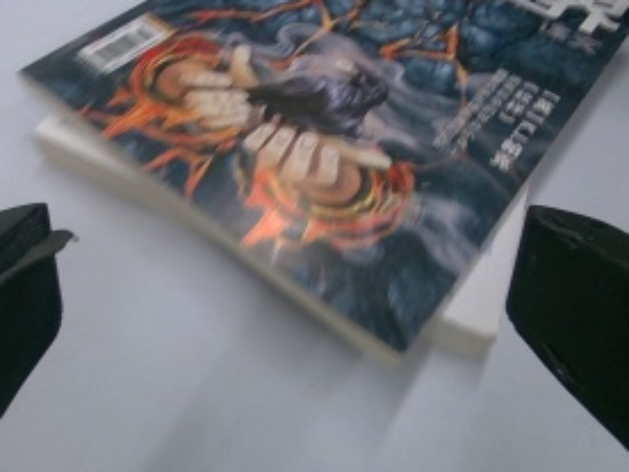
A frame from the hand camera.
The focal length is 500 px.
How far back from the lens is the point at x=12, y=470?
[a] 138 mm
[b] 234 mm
[a] 138 mm
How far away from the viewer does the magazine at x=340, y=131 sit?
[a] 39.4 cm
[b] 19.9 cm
[b] 19.9 cm
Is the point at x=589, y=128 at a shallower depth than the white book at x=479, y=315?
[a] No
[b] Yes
[a] No
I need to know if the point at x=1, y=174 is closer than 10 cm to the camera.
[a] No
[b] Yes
[a] No
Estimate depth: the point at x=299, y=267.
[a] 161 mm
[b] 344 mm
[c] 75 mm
[a] 161 mm
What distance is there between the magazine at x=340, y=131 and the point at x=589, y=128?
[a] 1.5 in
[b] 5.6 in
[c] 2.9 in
[b] 5.6 in
